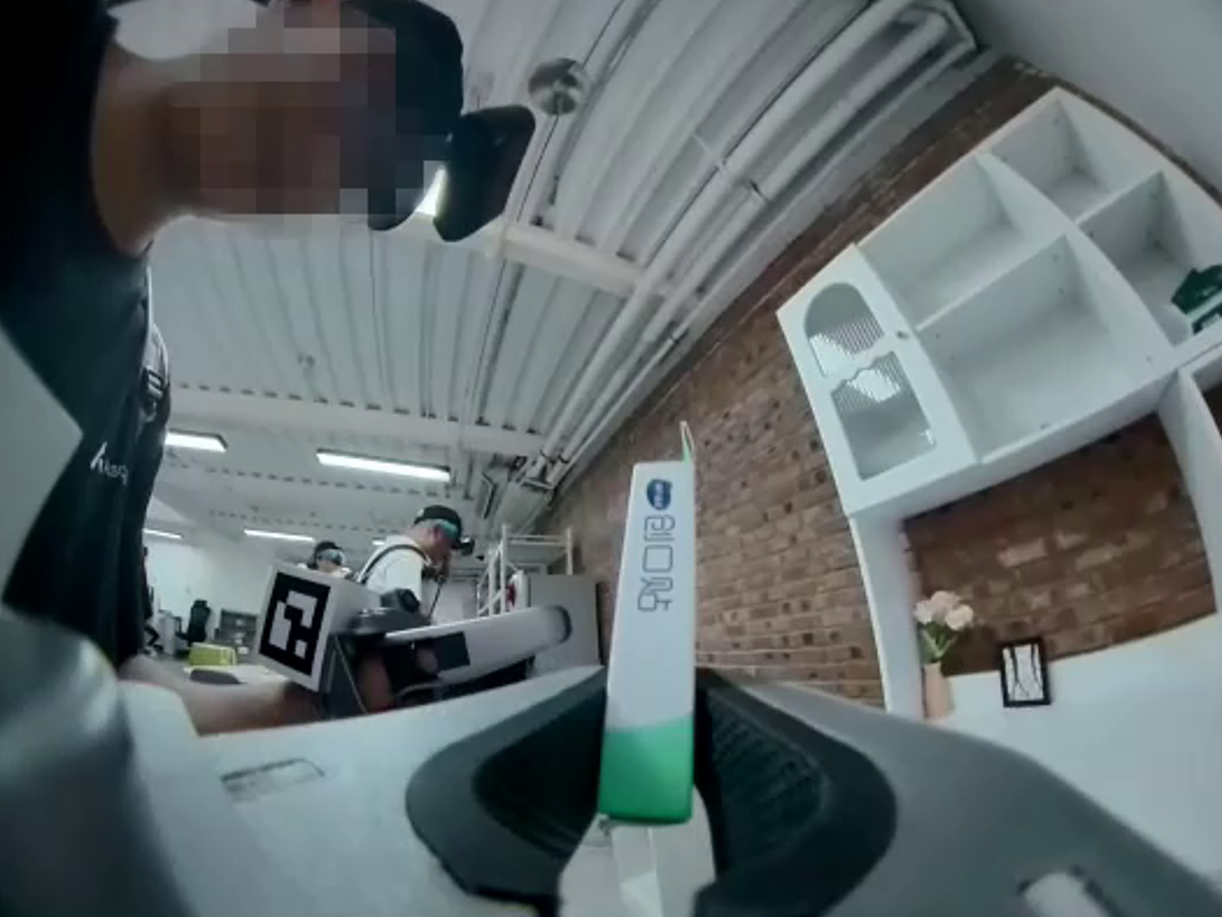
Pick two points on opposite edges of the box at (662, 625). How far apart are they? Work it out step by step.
Actual span ~ 2.4 cm
Opposite edges: (614, 625), (695, 626)
Apparent span = sqrt((695 - 614)**2 + (626 - 625)**2) = 81 px
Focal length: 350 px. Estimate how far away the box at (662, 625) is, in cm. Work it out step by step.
Distance from the camera = focal length * actual span / apparent span = 350 * 2.4 / 81 = 10.4 cm
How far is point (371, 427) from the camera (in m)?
2.475
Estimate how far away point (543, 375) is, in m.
2.556
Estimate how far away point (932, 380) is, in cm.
60.0
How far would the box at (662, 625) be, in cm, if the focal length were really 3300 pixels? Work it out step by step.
Distance from the camera = focal length * actual span / apparent span = 3300 * 2.4 / 81 = 97.8 cm
